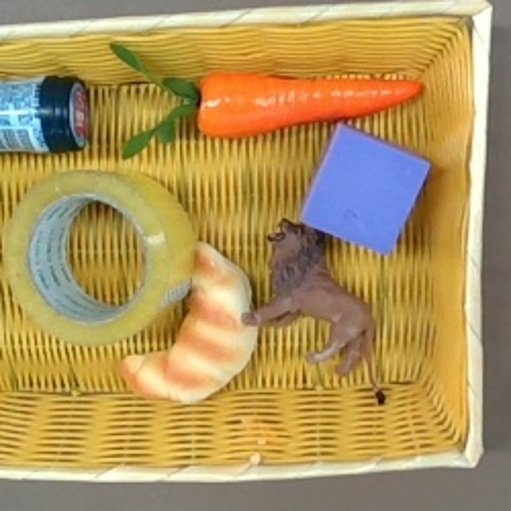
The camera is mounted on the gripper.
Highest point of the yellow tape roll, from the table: 63 mm.
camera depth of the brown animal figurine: 519 mm.
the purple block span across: 61 mm.
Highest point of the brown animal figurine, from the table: 34 mm.
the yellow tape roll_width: 118 mm.
